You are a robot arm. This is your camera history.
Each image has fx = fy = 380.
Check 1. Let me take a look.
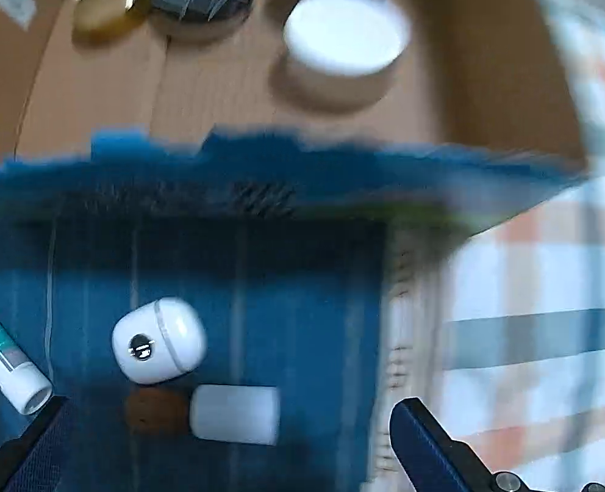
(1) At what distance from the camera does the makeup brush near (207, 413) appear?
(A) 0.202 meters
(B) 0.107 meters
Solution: A
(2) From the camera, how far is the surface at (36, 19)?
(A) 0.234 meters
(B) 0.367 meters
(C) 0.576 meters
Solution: A
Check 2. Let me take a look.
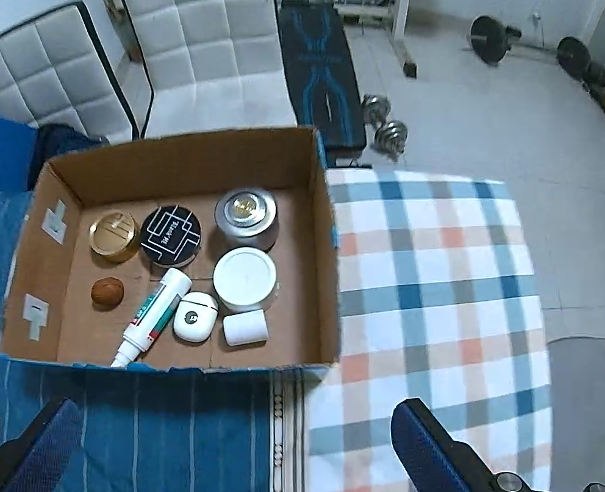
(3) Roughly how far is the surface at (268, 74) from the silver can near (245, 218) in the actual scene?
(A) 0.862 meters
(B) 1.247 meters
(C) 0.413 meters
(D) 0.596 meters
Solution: A
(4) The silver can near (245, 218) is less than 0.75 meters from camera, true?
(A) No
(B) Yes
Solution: B
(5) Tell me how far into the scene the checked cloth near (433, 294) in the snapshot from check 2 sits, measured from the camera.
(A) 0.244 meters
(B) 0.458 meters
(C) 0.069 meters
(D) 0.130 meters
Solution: B
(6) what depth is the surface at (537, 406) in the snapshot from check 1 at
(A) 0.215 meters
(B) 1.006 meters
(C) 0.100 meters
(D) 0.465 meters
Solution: A
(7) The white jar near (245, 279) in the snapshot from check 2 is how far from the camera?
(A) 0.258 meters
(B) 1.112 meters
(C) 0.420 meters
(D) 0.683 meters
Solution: C
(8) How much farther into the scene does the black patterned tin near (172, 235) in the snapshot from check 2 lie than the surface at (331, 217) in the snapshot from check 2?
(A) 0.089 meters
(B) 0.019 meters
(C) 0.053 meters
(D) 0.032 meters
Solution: A
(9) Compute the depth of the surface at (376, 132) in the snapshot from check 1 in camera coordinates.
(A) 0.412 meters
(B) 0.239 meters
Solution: B
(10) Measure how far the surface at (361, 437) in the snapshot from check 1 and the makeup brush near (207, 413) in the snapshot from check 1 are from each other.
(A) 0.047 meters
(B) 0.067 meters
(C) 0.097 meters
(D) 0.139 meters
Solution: C
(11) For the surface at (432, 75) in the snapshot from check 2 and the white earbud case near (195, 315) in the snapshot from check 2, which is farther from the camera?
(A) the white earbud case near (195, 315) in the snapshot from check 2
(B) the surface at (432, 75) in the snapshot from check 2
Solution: B
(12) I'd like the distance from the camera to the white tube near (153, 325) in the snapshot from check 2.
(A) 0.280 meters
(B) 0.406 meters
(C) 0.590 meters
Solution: B
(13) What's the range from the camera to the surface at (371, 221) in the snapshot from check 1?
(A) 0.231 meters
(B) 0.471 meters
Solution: A
